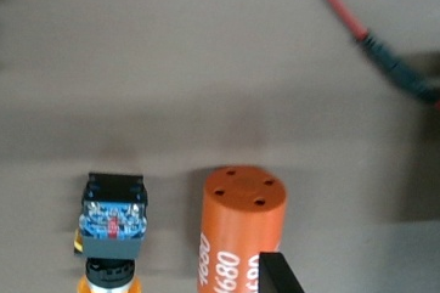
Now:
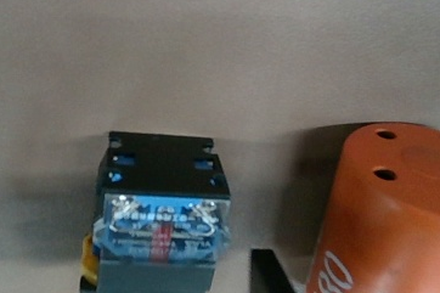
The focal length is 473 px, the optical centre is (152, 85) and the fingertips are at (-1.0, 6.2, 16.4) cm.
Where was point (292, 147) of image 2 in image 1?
[186, 179]
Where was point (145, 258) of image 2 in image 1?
[105, 235]
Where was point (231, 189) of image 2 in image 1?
[149, 200]
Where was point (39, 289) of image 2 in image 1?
[52, 262]
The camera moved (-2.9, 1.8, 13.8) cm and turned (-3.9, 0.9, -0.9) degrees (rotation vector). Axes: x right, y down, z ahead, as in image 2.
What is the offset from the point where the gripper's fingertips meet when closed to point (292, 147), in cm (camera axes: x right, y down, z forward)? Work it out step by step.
Same point in image 1: (186, 179)
Lens distortion: small
Corrected for the turn = (186, 179) rotated by (3.9, -0.9, 0.9) degrees = (177, 146)
Parallax in x = 177 - 292 = -115 px
Pixels from centre = 177 - 152 = 25 px
Depth = (focal length × move right - pixels from centre × move ahead) / parallax = (473 × (-2.9) - 25 × 13.8) / (-115) = (-1371.7 - 345) / (-115) = -1716.7 / (-115) = 14.9 cm
Right of the camera = (x - centre x) × depth / focal length = (292 - 152) × 14.9 / 473 = 4.4 cm
Down from the camera = (y - centre y) × depth / focal length = (147 - 85) × 14.9 / 473 = 2.0 cm
Offset = (right, down, depth) - fingertips = (4.4, 2.0, 14.9) - (-1.0, 6.2, 16.4) = (5.4, -4.2, -1.5) cm
Between the fingers? no
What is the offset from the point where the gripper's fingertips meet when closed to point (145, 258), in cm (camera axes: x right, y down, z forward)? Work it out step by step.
Same point in image 1: (105, 235)
Lens distortion: small
Corrected for the turn = (105, 235) rotated by (3.9, -0.9, 0.9) degrees = (96, 200)
Parallax in y = 200 - 258 = -58 px
Pixels from centre = 200 - 85 = 115 px
Depth = (focal length × move down - pixels from centre × move ahead) / parallax = (473 × 1.8 - 115 × 13.8) / (-58) = (851.4 - 1587) / (-58) = -735.6 / (-58) = 12.7 cm
Right of the camera = (x - centre x) × depth / focal length = (145 - 152) × 12.7 / 473 = -0.2 cm
Down from the camera = (y - centre y) × depth / focal length = (258 - 85) × 12.7 / 473 = 4.6 cm
Offset = (right, down, depth) - fingertips = (-0.2, 4.6, 12.7) - (-1.0, 6.2, 16.4) = (0.8, -1.6, -3.7) cm
Between the fingers? no
